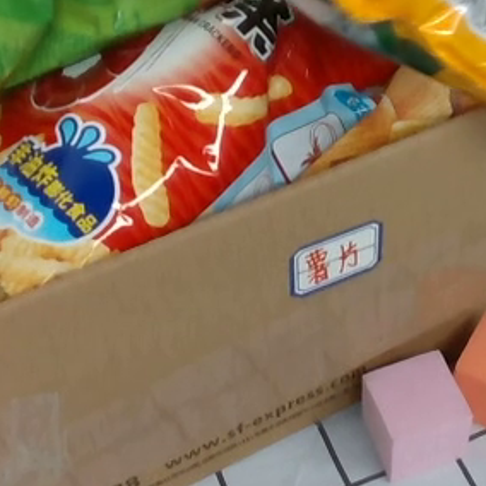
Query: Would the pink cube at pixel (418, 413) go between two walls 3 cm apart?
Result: no
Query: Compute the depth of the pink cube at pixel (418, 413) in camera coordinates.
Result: approx. 16.9 in
